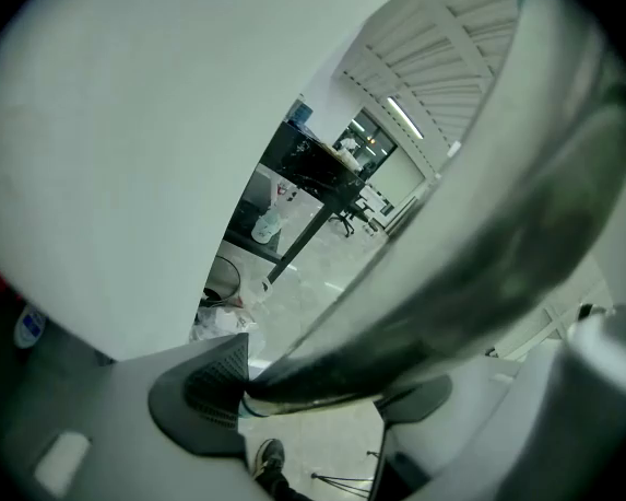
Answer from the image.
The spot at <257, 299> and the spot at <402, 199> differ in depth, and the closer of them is the spot at <257, 299>.
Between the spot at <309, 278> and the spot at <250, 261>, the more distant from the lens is the spot at <309, 278>.
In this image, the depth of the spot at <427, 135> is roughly 3.14 metres.
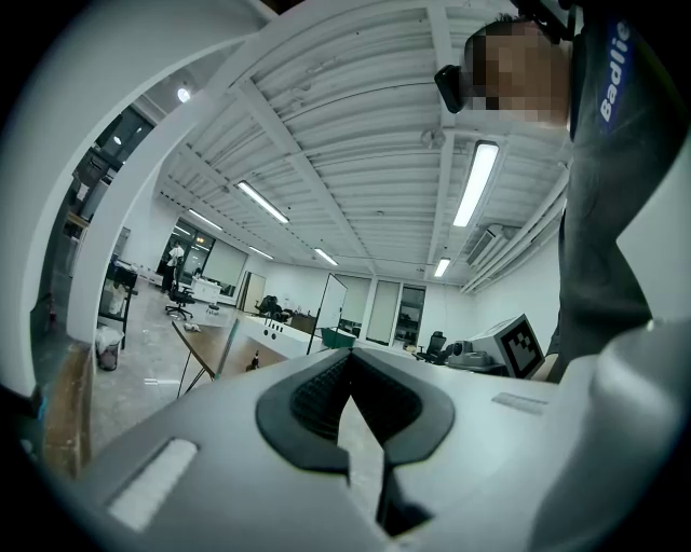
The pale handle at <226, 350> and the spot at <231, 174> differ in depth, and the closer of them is the pale handle at <226, 350>.
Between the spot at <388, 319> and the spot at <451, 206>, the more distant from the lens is the spot at <388, 319>.
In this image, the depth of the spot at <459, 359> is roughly 0.16 metres.
